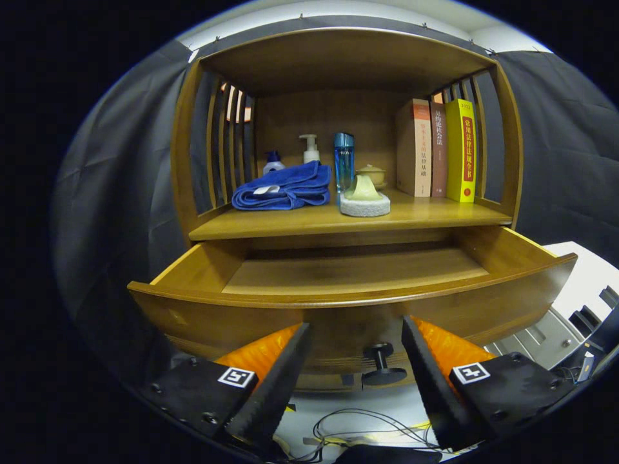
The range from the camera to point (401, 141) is 0.49 meters.
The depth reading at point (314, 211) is 0.36 meters.
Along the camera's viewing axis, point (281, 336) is 0.12 meters out.
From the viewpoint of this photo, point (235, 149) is 0.47 meters away.
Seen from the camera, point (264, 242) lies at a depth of 0.49 meters.
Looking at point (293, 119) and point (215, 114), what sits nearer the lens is point (215, 114).
